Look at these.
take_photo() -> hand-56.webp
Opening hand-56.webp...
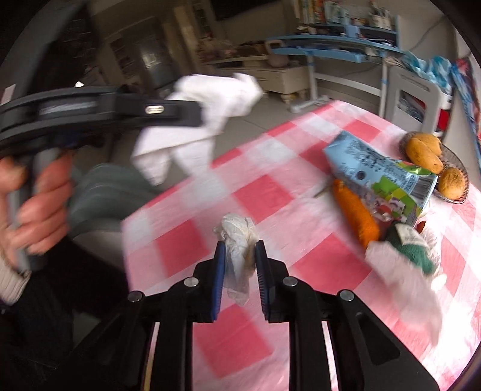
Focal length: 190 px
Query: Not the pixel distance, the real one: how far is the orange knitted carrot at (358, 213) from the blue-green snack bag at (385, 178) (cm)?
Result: 4.4 cm.
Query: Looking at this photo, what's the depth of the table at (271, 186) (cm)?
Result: 21.8 cm.
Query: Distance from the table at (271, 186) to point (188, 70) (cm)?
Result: 441.6 cm.
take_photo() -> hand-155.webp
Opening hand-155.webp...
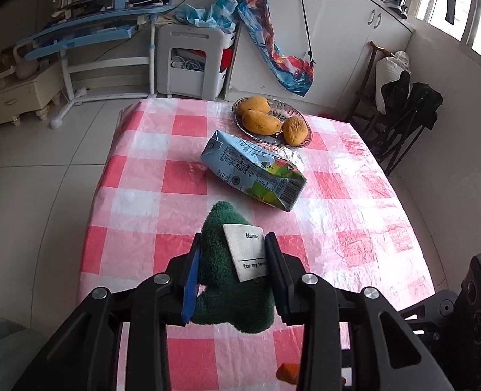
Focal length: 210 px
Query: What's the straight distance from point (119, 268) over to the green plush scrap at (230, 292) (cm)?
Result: 14.8 cm.
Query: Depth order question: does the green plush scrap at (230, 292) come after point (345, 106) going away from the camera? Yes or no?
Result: No.
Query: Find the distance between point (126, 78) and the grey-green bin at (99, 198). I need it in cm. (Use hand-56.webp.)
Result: 448.7 cm.
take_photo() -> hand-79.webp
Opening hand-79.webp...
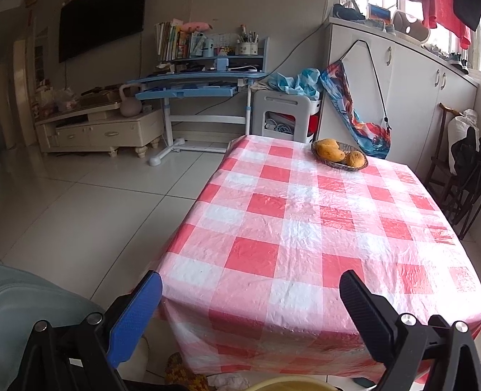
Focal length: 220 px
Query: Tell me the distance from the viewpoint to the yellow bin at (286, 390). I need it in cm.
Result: 29.4 cm.
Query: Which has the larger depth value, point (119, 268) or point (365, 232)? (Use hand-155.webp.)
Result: Point (365, 232).
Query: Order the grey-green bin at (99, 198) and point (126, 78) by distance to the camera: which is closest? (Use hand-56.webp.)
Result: The grey-green bin at (99, 198).
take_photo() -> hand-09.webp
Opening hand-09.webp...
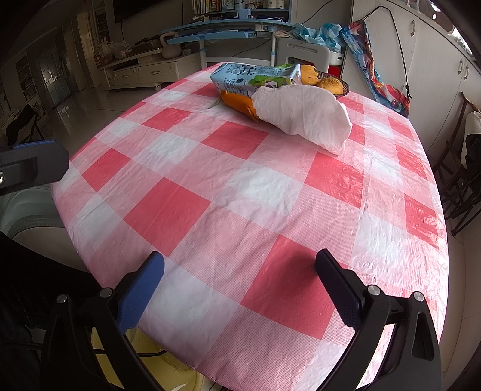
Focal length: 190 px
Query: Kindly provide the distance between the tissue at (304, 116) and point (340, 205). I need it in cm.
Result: 8.1 cm.
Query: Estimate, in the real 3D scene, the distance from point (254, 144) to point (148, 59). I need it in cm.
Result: 175.0 cm.
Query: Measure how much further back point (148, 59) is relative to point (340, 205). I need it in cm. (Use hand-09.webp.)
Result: 98.8 cm.
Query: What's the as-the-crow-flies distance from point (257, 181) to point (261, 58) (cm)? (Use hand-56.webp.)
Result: 149.5 cm.
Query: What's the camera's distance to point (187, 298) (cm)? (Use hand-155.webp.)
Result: 7.1 cm.
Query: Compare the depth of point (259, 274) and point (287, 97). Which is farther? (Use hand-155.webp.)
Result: Point (287, 97).
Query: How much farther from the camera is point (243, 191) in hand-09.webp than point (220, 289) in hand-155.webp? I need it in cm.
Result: 5.7 cm.
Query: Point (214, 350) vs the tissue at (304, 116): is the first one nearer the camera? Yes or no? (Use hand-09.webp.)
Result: Yes.
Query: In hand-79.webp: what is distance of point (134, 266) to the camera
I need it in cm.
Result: 73.7 cm.
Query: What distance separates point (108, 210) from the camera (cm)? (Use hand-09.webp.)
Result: 13.5 cm.
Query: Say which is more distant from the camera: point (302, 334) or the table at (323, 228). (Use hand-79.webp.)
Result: The table at (323, 228).
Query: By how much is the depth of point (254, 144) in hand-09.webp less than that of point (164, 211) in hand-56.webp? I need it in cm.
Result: 4.8 cm.
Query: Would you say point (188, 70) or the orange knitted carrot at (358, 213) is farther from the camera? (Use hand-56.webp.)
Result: Point (188, 70).
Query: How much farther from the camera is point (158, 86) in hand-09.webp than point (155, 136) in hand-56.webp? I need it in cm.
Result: 122.1 cm.
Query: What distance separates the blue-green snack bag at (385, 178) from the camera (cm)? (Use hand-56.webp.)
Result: 13.0 cm.
